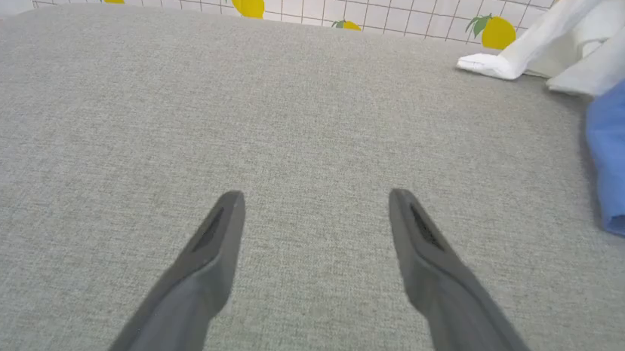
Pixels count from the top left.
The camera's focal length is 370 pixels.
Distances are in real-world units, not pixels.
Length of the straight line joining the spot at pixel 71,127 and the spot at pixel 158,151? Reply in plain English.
About 6.3 centimeters apart.
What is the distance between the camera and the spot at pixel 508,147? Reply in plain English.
24.2 centimeters, roughly.
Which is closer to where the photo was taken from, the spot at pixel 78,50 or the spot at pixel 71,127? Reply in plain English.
The spot at pixel 71,127 is the nearer one.
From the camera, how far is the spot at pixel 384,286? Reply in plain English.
16.3 centimeters.
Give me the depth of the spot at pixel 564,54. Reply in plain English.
The spot at pixel 564,54 sits about 31.1 centimeters away.
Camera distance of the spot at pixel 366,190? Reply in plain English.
Somewhere near 20.2 centimeters.
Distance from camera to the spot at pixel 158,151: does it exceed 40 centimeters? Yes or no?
no
